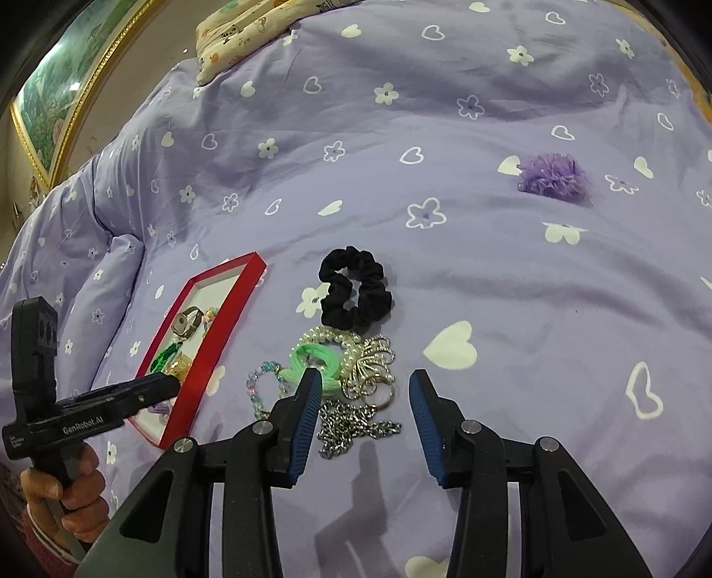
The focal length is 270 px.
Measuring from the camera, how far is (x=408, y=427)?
156 millimetres

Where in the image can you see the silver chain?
[356, 427]

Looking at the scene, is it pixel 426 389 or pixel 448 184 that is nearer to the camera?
pixel 426 389

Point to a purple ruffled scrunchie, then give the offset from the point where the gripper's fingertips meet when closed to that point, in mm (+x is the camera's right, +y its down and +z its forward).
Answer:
[554,177], offset (185, -160, 66)

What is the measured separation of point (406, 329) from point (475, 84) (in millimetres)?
394

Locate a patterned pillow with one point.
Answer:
[249, 31]

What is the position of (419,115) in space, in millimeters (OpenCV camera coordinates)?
(95, -310, 363)

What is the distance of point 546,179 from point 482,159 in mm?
118

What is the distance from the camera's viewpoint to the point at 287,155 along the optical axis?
454mm

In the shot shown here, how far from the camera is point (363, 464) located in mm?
151

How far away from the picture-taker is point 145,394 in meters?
0.15

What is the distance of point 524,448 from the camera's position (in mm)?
68

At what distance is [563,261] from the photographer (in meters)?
0.16

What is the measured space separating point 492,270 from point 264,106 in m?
0.52

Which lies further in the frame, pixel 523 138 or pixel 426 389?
pixel 523 138

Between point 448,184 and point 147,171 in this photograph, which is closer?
point 448,184

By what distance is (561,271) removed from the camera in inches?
6.27

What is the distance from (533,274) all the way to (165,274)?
0.73 m

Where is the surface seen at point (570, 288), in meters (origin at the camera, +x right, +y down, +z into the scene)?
(0.145, -0.011, 0.150)

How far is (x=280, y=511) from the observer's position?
13.8 centimetres
